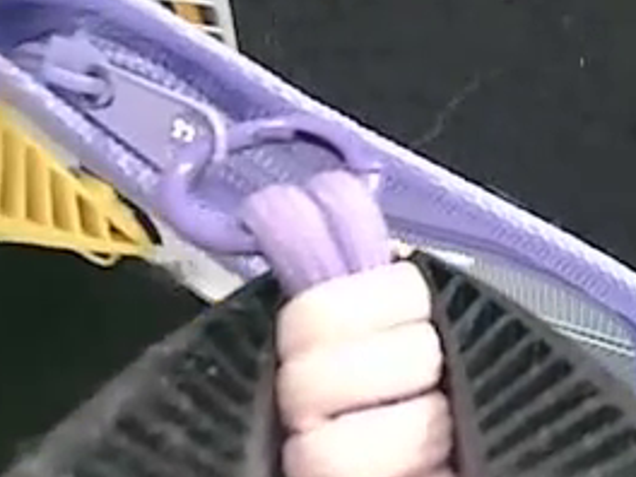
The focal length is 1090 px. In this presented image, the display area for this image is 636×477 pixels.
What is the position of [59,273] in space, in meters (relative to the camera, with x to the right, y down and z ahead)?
(-0.067, 0.008, 0.302)

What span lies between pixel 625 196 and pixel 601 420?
264mm

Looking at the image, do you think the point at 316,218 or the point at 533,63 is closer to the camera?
the point at 316,218

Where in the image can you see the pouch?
(490, 254)

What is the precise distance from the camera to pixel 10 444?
29.3cm

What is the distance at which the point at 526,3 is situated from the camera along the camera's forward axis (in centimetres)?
35.4

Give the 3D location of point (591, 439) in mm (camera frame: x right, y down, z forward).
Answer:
(24, 18, 99)

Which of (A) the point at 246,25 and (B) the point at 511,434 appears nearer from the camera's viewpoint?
(B) the point at 511,434

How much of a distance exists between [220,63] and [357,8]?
0.182 m

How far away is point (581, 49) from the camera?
0.357 meters

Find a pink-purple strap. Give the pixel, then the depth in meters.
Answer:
(360,398), 0.114 meters

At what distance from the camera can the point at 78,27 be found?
0.167 metres

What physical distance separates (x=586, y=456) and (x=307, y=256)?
40 millimetres

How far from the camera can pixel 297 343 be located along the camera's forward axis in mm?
118

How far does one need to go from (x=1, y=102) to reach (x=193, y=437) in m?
0.079

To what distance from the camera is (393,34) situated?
33.7 cm

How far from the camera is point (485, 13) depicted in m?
0.349

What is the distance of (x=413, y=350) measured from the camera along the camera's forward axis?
0.116m
